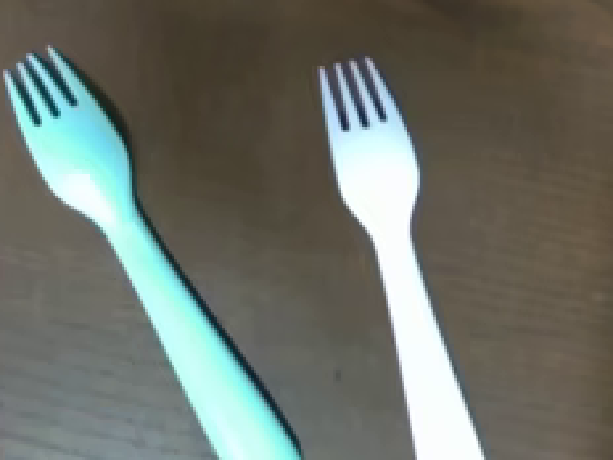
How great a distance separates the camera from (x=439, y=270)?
0.28 meters

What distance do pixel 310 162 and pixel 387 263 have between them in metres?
0.04

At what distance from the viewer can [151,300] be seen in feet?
0.88

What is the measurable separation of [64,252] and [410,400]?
0.12 meters

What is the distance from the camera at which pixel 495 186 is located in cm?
28.2

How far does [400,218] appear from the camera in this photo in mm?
276

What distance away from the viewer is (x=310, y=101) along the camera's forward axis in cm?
27.9

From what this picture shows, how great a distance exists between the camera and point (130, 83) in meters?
0.27

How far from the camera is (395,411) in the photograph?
0.27 m

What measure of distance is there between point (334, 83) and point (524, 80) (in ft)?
0.21

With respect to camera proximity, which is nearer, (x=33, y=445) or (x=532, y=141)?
(x=33, y=445)

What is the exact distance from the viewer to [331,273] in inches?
10.84

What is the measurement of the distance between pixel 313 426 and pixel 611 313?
0.11m

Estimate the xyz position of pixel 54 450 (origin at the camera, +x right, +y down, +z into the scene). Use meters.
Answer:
(-0.079, 0.069, 0.264)

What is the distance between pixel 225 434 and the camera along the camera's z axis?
0.27 metres

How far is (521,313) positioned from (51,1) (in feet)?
0.59

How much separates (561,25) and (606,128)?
1.46 inches

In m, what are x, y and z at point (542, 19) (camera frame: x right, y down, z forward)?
(0.078, -0.069, 0.287)

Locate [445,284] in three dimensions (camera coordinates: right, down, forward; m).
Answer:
(0.045, 0.018, 0.278)
